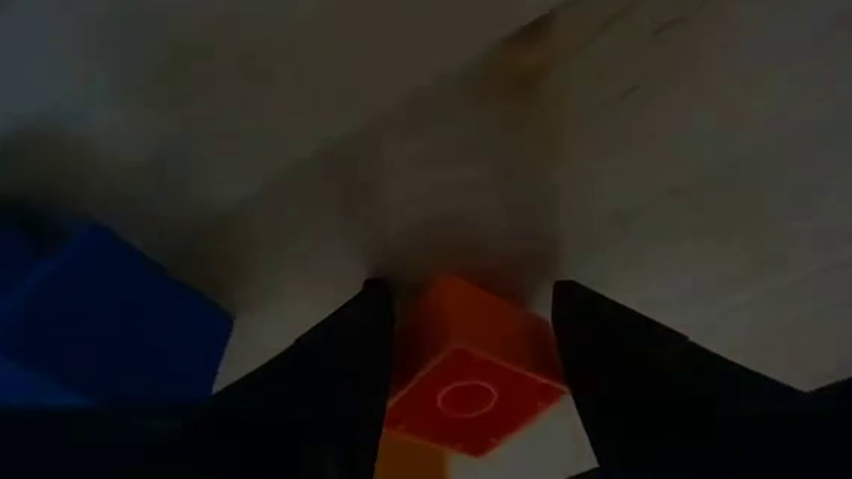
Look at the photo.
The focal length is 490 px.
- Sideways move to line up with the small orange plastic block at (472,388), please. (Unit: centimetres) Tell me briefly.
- Estimate: 0.2 cm left.
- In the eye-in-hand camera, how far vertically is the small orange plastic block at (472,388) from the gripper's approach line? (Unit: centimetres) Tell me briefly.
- Offset is 1.2 cm down.
